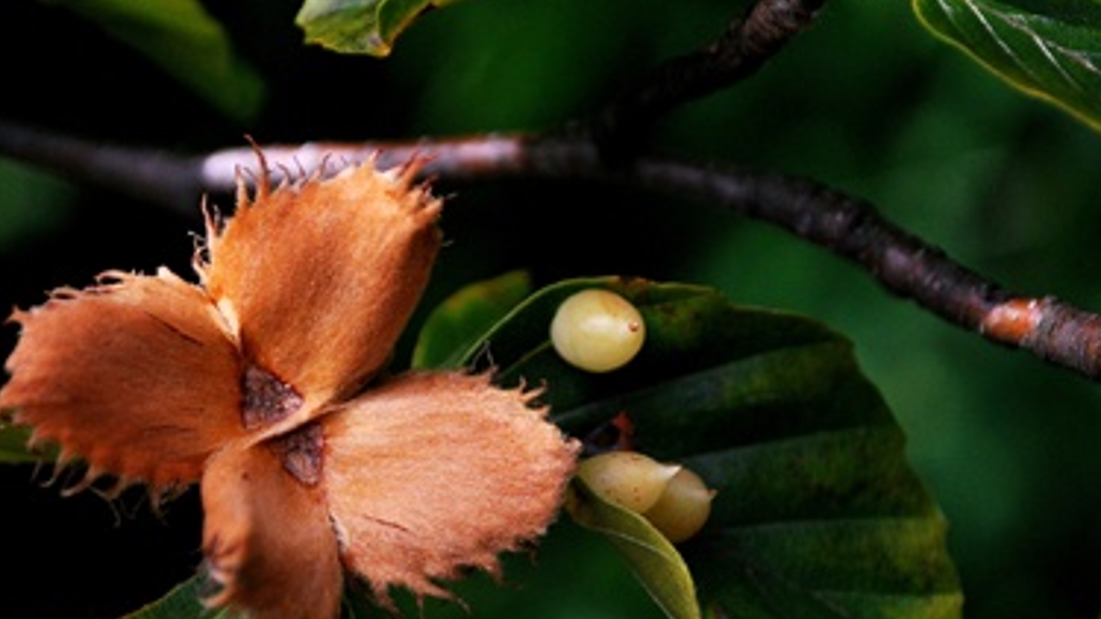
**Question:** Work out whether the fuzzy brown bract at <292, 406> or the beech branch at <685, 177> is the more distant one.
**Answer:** beech branch

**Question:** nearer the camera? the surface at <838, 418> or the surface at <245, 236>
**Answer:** surface at <245, 236>

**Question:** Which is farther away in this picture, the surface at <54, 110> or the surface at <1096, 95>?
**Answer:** surface at <54, 110>

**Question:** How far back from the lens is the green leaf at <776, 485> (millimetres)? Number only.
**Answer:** 256

